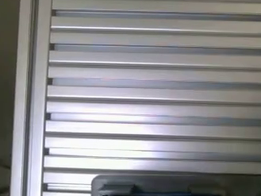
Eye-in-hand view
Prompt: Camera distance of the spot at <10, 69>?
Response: 126.9cm

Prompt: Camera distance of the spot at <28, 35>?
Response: 37.7cm

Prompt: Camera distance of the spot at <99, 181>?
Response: 33.6cm

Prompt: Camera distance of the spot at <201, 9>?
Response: 35.9cm

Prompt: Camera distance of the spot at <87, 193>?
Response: 34.3cm

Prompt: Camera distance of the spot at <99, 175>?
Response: 34.3cm

